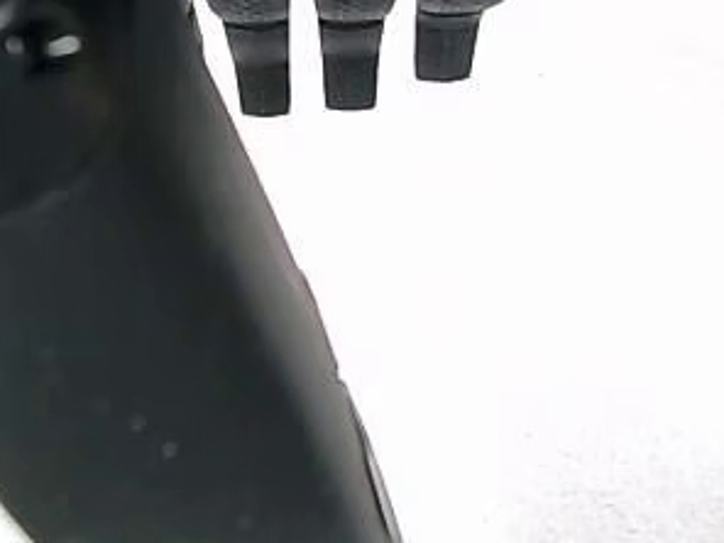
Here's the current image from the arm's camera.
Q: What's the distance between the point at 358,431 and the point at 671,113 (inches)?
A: 25.7 inches.
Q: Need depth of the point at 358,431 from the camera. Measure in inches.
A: 4.4 inches.
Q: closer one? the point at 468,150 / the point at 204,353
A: The point at 204,353.
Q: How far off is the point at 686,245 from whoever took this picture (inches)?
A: 25.5 inches.
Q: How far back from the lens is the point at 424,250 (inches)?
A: 29.8 inches.
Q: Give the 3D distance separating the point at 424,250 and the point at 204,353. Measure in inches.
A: 26.9 inches.
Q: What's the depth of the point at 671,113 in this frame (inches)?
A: 26.8 inches.
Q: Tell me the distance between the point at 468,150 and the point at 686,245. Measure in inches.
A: 8.6 inches.
